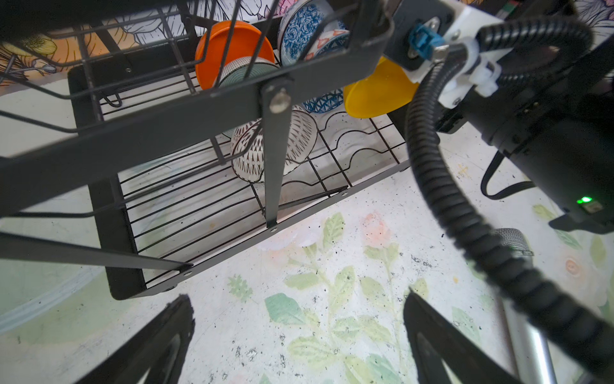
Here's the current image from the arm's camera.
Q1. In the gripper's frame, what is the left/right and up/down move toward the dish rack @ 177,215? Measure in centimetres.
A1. Left 15.9 cm; down 7.6 cm

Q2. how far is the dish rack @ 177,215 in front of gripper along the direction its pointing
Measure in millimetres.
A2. About 182 mm

